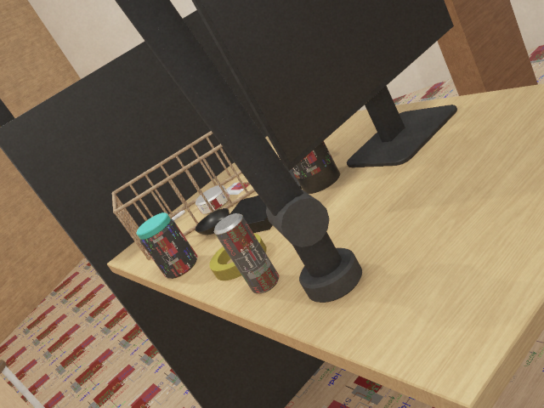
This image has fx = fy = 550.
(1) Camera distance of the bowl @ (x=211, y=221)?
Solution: Roughly 1.287 m.
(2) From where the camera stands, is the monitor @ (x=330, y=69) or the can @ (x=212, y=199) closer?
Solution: The monitor.
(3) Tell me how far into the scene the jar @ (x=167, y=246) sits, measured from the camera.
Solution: Roughly 1.104 m.
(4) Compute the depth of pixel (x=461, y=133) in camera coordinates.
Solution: Roughly 1.051 m.
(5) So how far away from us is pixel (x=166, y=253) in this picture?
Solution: Roughly 1.108 m.
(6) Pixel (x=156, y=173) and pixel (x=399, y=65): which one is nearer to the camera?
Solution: Pixel (x=399, y=65).
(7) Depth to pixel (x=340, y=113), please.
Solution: Roughly 1.060 m.
